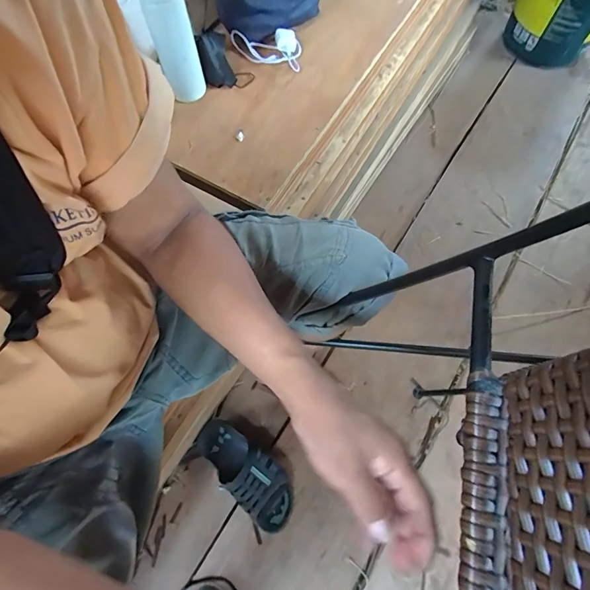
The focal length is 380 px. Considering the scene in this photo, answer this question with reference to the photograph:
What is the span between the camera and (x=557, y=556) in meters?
0.184

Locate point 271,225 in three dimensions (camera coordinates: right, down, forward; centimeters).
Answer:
(-2.7, -7.8, 43.5)

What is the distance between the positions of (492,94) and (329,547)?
4.295ft

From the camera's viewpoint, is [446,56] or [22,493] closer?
[22,493]

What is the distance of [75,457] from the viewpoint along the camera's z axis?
0.402m

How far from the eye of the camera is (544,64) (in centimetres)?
126.8

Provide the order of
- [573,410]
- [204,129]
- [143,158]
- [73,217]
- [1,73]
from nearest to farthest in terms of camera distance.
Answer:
[1,73] < [573,410] < [73,217] < [143,158] < [204,129]

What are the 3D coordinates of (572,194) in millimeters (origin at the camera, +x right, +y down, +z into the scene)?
(753, -274, 1041)

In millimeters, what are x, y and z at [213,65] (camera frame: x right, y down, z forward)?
(-153, -432, 723)

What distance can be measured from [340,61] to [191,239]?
61.7 cm

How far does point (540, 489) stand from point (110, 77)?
34.0 centimetres

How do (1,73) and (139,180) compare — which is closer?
(1,73)

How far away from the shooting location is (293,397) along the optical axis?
29.3 centimetres

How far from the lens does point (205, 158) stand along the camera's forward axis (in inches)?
27.41

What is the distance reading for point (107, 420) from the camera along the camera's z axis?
38.6 centimetres

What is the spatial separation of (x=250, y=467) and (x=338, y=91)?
2.381 ft

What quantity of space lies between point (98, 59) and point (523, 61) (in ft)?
5.020

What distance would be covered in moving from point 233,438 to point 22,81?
72.1 cm

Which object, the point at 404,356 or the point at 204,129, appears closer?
the point at 204,129

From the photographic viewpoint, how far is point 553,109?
1.171 metres

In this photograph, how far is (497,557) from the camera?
216mm

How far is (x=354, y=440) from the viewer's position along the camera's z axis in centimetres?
26.7

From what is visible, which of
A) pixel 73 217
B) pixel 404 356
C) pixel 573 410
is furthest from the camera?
pixel 404 356
